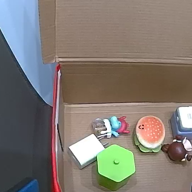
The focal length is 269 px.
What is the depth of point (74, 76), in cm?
40.5
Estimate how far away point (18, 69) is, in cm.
35.0
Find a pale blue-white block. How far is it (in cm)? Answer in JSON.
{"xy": [186, 120], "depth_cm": 41.8}
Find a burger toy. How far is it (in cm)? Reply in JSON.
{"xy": [149, 132], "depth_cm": 41.9}
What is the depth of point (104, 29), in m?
0.358
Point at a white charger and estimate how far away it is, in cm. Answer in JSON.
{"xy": [84, 152], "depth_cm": 39.8}
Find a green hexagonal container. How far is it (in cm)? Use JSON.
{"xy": [115, 167], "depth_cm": 36.2}
